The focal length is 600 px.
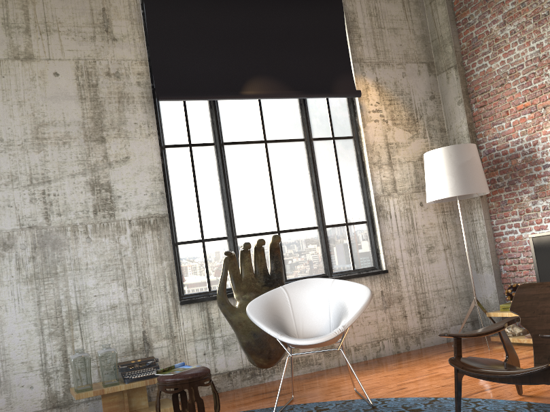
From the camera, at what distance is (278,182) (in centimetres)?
683

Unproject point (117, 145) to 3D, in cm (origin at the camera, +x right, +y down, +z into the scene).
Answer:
(-159, -61, 604)

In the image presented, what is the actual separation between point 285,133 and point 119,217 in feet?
7.14

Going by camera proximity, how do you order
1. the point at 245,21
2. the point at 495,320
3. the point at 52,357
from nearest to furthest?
the point at 52,357 < the point at 245,21 < the point at 495,320

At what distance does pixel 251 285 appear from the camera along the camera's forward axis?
5.90m

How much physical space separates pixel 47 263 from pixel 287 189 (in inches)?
107

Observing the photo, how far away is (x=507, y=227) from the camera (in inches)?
282

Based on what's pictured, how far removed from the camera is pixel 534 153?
22.1ft

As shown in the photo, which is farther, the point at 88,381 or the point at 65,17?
the point at 65,17

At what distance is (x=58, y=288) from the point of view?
559cm

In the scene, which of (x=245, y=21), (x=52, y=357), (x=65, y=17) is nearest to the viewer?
(x=52, y=357)

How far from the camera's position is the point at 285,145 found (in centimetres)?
694

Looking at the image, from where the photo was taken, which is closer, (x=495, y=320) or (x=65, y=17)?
(x=65, y=17)

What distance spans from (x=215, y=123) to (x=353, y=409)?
3.41m

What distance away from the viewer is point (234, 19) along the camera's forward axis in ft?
22.3

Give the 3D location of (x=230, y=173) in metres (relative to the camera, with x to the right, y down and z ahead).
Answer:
(-0.49, -0.36, 6.61)

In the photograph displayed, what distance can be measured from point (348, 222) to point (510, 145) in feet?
6.70

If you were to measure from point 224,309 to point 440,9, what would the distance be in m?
4.78

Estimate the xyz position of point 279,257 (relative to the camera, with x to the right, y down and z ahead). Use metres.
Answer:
(0.04, 0.52, 6.02)

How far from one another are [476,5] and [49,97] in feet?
16.4

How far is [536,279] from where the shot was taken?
251 inches

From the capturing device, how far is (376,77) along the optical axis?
7.49 meters

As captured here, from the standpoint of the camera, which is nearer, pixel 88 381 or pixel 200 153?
pixel 88 381
